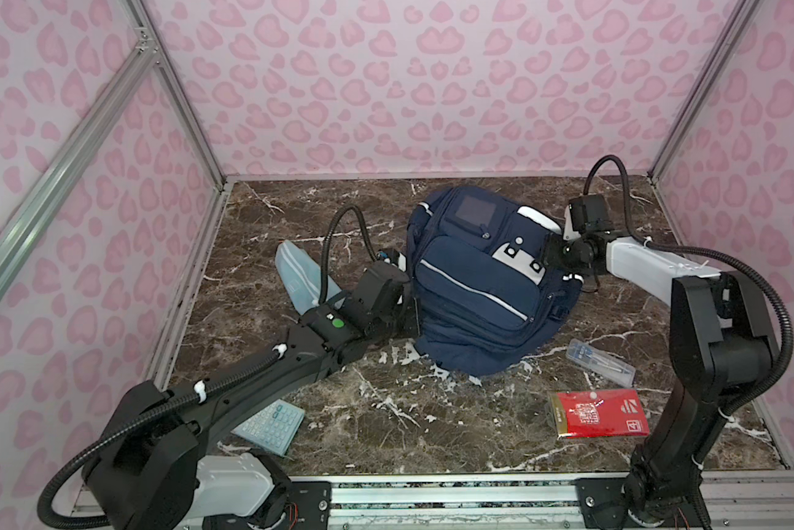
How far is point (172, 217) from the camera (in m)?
1.069
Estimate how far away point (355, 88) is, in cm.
106.8
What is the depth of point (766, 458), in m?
0.798
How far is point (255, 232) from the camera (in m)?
1.119
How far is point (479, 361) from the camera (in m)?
0.840
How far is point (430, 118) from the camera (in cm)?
113.2
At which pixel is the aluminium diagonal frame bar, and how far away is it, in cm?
(143, 53), 91.3 cm
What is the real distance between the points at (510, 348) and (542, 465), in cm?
19.7
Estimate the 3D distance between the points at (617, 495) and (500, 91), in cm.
82.3
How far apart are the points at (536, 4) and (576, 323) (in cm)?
65.8
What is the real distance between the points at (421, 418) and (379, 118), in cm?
68.3
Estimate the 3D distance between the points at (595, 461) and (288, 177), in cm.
96.1
